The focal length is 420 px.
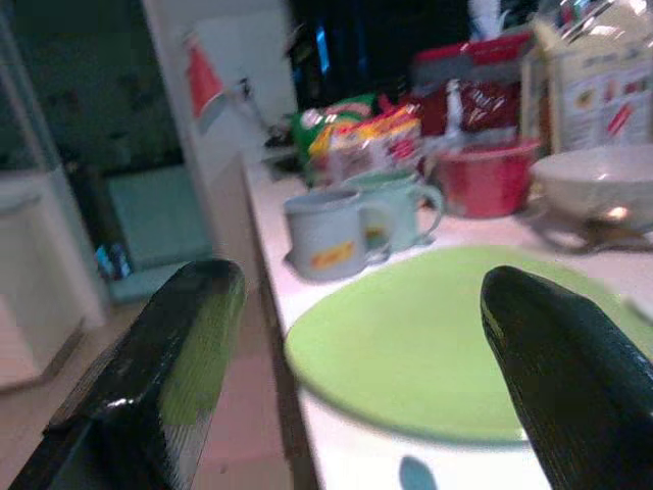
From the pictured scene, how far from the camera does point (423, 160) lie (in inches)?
22.56

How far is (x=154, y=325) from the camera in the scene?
0.224ft

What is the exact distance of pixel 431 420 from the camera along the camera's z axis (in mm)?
215

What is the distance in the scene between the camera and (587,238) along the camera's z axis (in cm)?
39.7

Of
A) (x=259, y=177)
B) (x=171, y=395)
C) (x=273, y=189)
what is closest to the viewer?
(x=171, y=395)

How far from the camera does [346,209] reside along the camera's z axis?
38.9 cm

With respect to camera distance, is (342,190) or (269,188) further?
(269,188)

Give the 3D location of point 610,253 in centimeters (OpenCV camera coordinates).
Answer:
(25.0, 1.0, 36.9)

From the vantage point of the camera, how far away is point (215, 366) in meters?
0.08

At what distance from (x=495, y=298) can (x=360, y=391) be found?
0.17 metres

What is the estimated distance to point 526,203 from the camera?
50.4 cm

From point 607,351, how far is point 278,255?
1.442 feet

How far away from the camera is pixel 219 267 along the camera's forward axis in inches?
3.59

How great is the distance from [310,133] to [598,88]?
37.2 cm

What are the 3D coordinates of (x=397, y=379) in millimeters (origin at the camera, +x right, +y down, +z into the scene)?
(41, 84, 255)

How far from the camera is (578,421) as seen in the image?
66 mm

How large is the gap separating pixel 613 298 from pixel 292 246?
268 mm

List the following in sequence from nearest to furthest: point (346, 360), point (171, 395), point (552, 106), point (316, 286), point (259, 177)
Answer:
point (171, 395) < point (346, 360) < point (316, 286) < point (552, 106) < point (259, 177)

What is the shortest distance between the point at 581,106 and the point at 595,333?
0.54 m

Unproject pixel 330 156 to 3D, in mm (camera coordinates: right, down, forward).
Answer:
(-1, -112, 537)

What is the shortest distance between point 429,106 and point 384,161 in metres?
0.11

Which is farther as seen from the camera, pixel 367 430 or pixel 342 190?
pixel 342 190

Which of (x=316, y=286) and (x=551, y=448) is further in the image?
(x=316, y=286)
